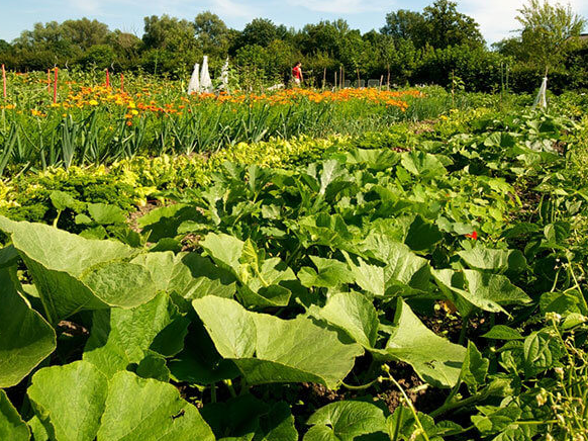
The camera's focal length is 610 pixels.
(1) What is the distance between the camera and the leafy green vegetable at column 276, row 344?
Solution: About 816 mm
